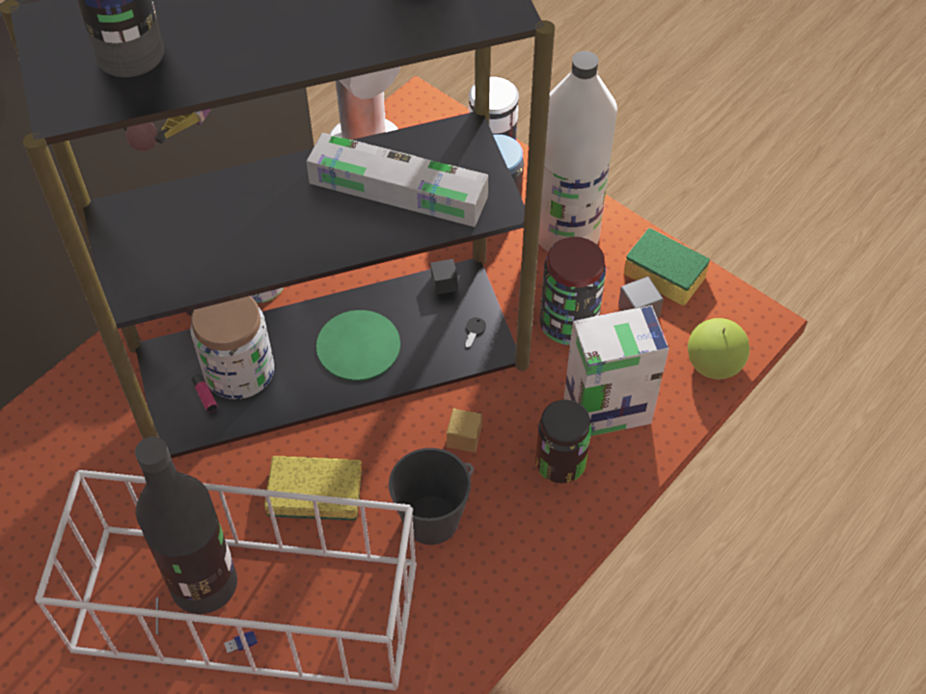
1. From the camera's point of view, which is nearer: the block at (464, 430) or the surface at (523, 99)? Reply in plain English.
Of the block at (464, 430) and the surface at (523, 99), the shallower in depth is the block at (464, 430).
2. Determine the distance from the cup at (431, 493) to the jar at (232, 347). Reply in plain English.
The direct distance between the cup at (431, 493) and the jar at (232, 347) works out to 0.3 m.
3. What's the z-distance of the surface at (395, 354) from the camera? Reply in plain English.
The surface at (395, 354) sits 1.6 m from the camera.
